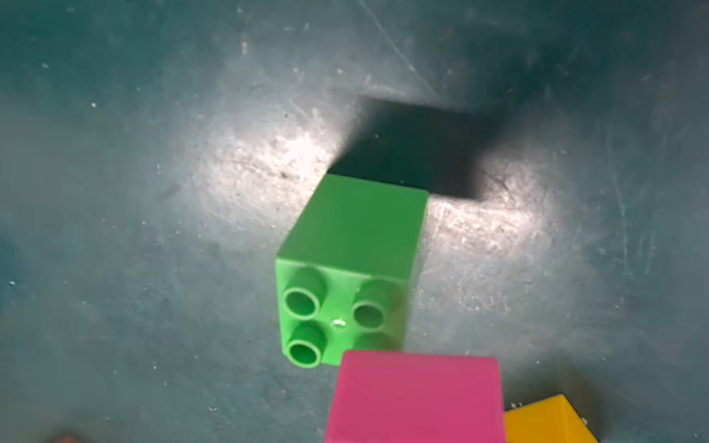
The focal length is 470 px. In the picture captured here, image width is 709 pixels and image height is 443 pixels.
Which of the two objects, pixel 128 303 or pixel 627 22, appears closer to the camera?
pixel 627 22

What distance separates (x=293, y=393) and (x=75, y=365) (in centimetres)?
10.8

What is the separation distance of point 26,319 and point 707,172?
0.873 feet

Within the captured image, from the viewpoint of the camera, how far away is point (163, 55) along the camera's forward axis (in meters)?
0.14

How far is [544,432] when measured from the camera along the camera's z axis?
0.16m

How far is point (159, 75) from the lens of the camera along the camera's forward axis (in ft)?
0.47

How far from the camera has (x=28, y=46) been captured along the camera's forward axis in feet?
0.49

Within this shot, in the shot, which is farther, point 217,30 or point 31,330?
point 31,330

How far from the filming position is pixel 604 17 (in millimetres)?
103

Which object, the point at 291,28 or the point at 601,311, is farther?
the point at 601,311

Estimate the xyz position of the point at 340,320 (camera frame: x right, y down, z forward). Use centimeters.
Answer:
(-0.3, 2.3, 11.7)

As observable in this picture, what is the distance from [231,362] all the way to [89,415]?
10.4 cm

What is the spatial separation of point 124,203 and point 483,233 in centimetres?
12.4

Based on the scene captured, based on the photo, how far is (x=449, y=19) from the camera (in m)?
0.11

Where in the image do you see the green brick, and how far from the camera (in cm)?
(353, 250), 11.6 cm

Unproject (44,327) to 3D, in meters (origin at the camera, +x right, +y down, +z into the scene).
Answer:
(-0.136, 0.043, 0.224)

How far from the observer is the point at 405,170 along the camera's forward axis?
0.14m

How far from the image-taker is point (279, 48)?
128 millimetres

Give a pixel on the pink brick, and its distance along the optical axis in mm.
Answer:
[414,415], 84 mm
